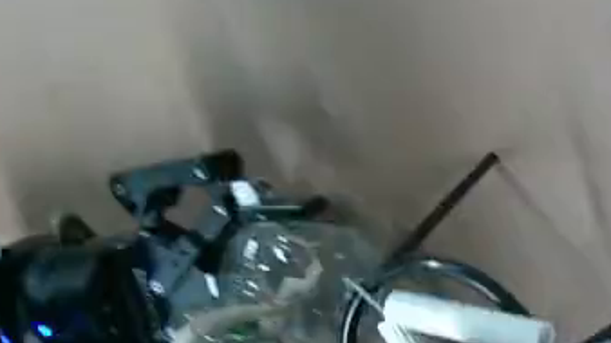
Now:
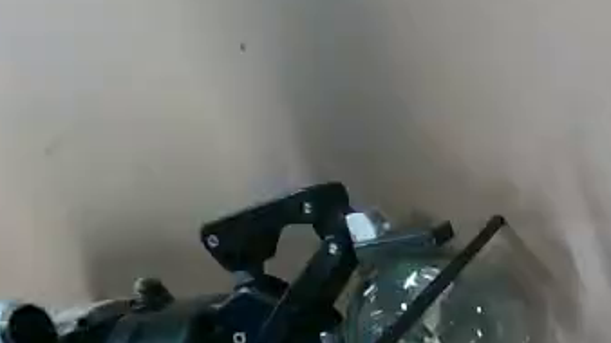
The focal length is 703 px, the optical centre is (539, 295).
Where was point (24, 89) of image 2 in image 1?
[22, 28]
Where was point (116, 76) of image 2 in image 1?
[118, 17]
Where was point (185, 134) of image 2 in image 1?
[188, 74]
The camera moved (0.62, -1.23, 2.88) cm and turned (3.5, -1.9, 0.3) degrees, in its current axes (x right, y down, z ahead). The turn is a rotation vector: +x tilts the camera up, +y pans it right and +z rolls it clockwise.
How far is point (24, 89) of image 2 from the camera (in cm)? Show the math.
Same point in image 1: (22, 28)
Lens distortion: too large to triangulate
Estimated depth: about 42.5 cm
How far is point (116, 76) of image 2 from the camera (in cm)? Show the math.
Same point in image 1: (118, 17)
Lens distortion: small
Without the rotation = (118, 17) rotated by (-3.5, 1.9, -0.3) degrees = (156, 72)
Parallax in x = 156 - 116 = 40 px
Pixels from centre = 156 - 539 = -383 px
Depth = (focal length * move right - pixels from centre * move ahead) / parallax = (703 * 0.62 - (-383) * 2.88) / 40 = (435.86 - (-1103.04)) / 40 = 1538.9 / 40 = 38.5 cm
